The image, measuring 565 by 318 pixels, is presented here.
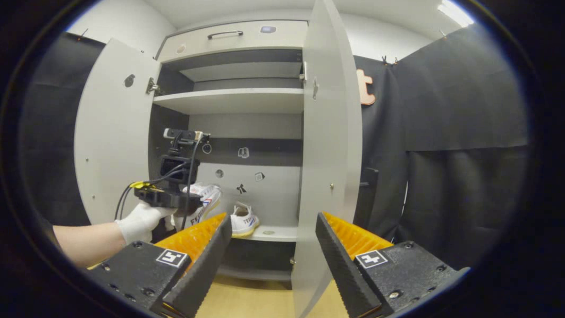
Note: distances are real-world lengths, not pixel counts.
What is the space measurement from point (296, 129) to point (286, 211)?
0.400 metres

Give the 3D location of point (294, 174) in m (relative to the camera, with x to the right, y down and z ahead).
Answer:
(0.051, 0.074, 0.697)

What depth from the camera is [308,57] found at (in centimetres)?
31.5

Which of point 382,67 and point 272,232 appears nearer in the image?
point 272,232

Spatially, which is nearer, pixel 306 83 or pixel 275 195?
pixel 306 83

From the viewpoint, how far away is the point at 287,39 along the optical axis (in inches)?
14.83

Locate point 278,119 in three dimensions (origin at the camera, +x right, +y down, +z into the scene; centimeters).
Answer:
(-1.7, -18.6, 68.6)

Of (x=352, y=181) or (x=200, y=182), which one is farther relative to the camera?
(x=200, y=182)

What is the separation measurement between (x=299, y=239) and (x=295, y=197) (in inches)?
12.61

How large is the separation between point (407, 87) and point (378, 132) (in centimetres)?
44.3

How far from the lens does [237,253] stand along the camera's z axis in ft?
1.842

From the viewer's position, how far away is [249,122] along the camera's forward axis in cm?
69.0

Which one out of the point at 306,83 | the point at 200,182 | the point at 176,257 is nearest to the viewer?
the point at 176,257

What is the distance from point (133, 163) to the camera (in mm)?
337

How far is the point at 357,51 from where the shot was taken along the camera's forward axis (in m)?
0.921

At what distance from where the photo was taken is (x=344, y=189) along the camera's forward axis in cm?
15.6

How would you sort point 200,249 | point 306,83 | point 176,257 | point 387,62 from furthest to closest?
point 387,62 > point 306,83 > point 200,249 > point 176,257

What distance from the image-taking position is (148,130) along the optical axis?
0.394 metres

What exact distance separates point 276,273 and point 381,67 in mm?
1475

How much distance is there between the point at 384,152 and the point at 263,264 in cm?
96.4

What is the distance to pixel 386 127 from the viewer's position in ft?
3.073

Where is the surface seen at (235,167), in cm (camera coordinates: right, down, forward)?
(-20.0, 4.4, 69.8)

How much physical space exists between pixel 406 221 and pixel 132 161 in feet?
4.886
